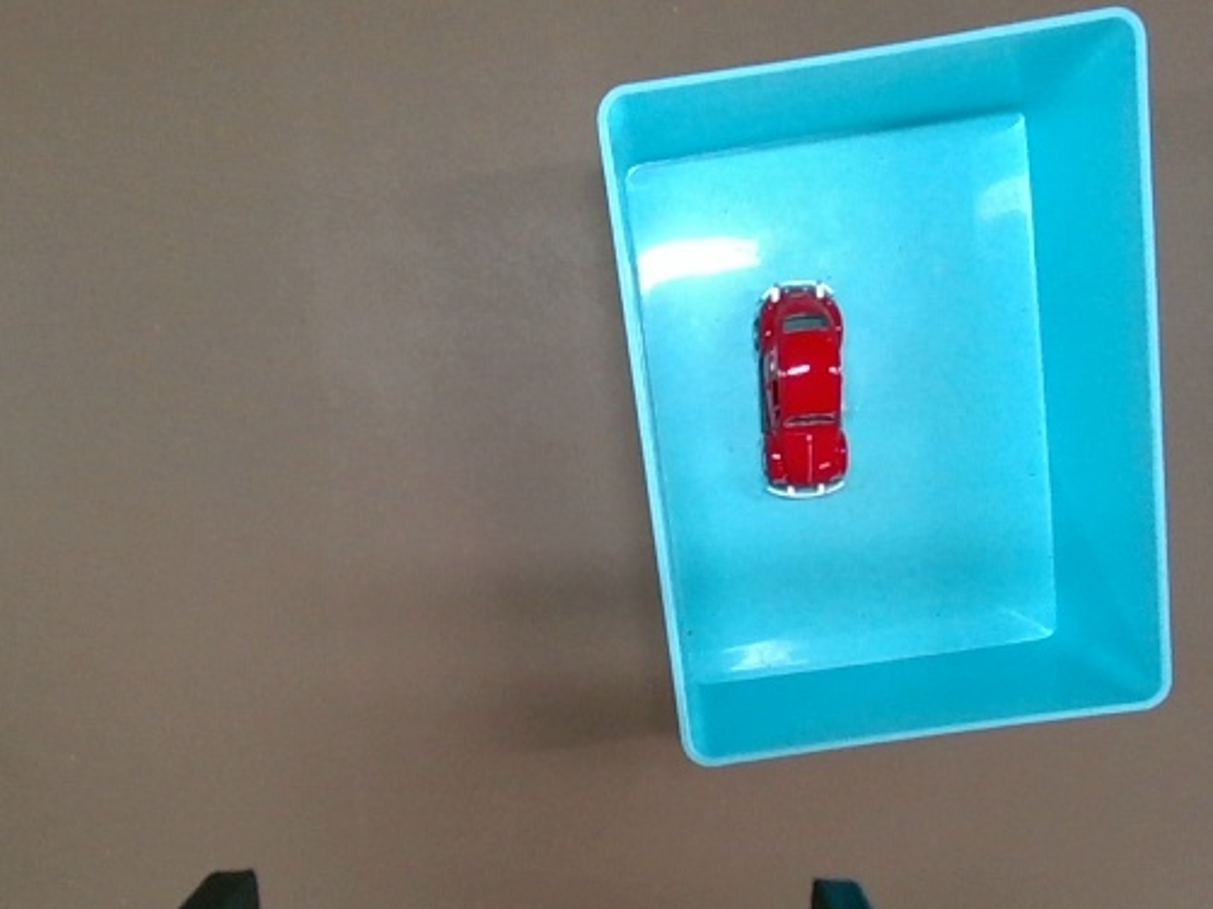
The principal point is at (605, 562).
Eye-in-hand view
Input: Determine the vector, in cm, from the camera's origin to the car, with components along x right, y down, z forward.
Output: (10.4, -6.9, 49.7)
